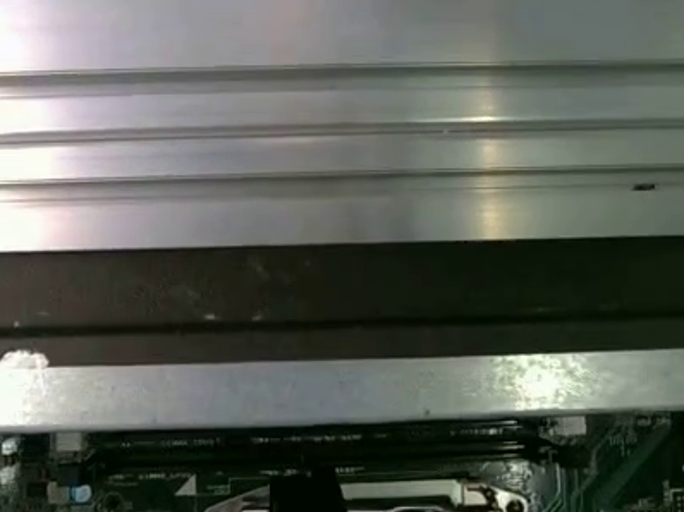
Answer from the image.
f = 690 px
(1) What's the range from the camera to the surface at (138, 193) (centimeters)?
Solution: ~24.4 centimeters.
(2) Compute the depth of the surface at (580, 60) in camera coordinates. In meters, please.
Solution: ~0.265 meters.
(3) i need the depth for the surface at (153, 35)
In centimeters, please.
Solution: ~24.2 centimeters.
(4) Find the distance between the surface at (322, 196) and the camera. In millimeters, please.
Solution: ~253 millimeters.
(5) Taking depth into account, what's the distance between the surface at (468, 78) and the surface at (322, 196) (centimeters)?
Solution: ~7.1 centimeters.
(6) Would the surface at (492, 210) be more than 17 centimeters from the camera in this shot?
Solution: Yes.
